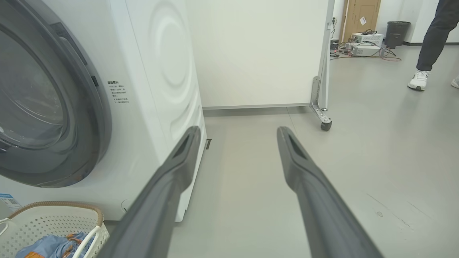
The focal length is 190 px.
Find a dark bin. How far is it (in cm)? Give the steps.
Pixel: (398, 26)
Edges: (395, 45), (399, 21)
Apparent size = sqrt((399 - 395)**2 + (45 - 21)**2) = 24 px
Physical size ~ 27.9 cm
Depth = focal length * physical size / apparent size = 190 * 27.9 / 24 = 220.9 cm
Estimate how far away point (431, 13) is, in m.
2.052
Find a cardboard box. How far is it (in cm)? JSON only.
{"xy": [361, 7], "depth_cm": 241.6}
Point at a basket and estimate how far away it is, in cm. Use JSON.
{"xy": [60, 218], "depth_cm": 53.5}
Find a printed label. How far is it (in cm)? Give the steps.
Pixel: (118, 93)
Edges: (115, 80), (121, 103)
Apparent size = sqrt((121 - 115)**2 + (103 - 80)**2) = 24 px
Physical size ~ 4.4 cm
Depth = focal length * physical size / apparent size = 190 * 4.4 / 24 = 34.8 cm
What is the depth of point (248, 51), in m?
0.925
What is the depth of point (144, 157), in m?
0.440
